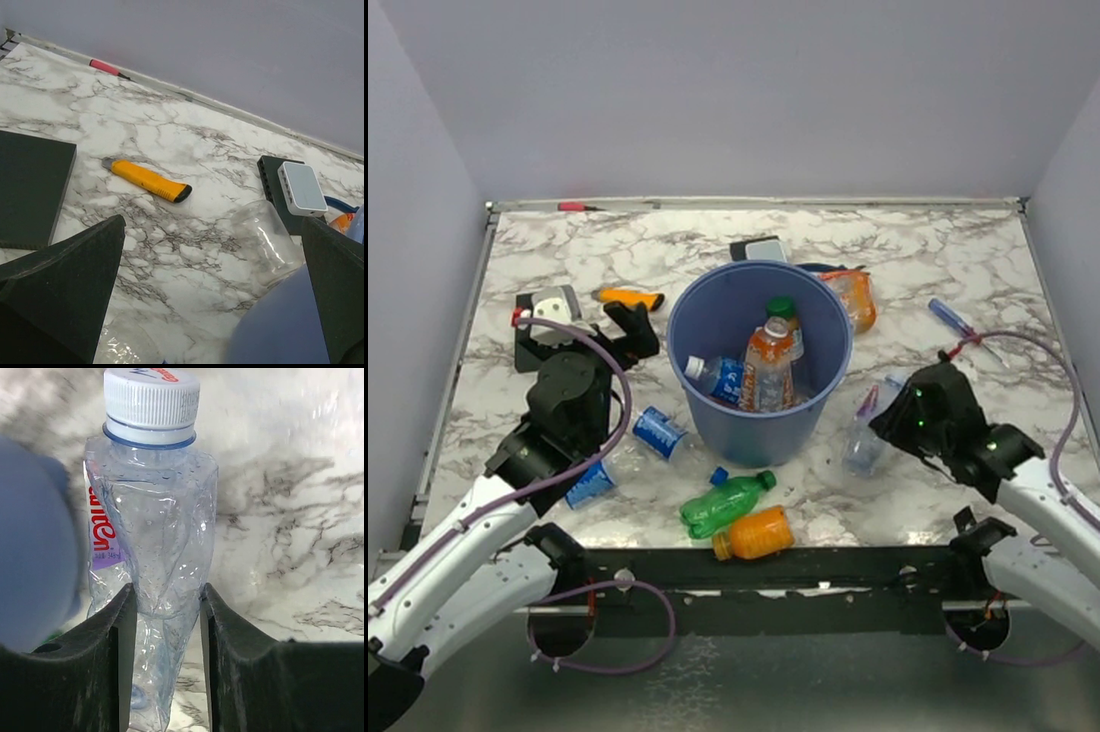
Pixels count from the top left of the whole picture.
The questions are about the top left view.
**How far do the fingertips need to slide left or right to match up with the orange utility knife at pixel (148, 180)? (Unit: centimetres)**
11.2 cm left

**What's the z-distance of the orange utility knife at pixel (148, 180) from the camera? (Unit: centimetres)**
45.2 cm

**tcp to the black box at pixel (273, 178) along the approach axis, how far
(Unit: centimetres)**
28.2 cm

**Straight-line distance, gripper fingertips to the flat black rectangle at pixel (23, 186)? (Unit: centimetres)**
33.6 cm

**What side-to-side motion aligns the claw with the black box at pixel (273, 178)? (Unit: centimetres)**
9.4 cm right

